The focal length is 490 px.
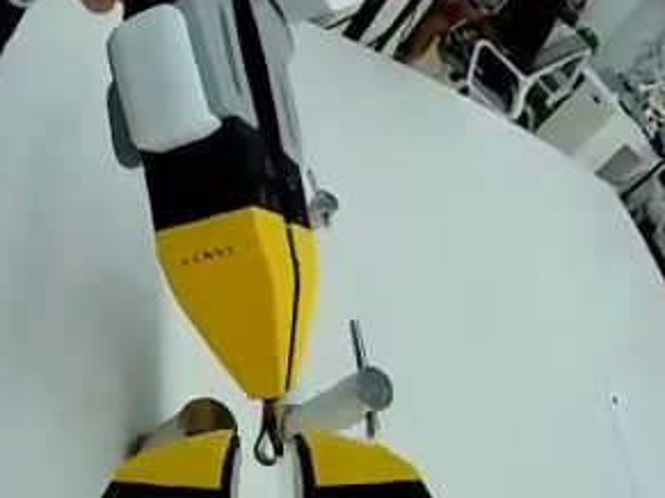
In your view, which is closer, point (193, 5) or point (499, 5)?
point (193, 5)

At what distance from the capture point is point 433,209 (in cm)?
43.0

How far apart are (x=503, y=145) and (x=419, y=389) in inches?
18.90

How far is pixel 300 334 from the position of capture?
4.84 inches

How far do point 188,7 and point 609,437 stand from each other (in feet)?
1.640

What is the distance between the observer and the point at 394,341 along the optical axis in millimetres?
305

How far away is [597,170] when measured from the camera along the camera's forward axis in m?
3.246

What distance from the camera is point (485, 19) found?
6.491ft

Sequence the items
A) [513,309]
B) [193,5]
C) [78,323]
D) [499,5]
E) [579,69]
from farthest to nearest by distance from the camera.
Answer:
1. [579,69]
2. [499,5]
3. [513,309]
4. [78,323]
5. [193,5]

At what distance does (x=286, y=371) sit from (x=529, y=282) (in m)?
0.408

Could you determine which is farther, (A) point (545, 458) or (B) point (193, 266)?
(A) point (545, 458)

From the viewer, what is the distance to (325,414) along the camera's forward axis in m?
0.196

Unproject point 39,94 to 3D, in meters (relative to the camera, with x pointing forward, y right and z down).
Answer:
(0.251, -0.179, -0.097)

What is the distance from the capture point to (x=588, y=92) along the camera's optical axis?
2.980 m

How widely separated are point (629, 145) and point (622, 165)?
0.638ft

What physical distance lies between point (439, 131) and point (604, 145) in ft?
10.438

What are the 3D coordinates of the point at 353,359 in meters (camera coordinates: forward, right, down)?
(0.276, 0.013, 0.064)

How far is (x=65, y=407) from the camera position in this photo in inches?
6.66

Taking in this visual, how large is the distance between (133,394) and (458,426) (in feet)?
0.668

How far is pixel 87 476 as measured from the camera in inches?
6.27

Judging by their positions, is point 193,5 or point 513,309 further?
point 513,309

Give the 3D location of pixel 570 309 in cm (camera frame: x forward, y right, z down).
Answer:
(48.9, 26.5, 6.8)

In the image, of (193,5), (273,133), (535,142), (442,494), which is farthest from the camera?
(535,142)
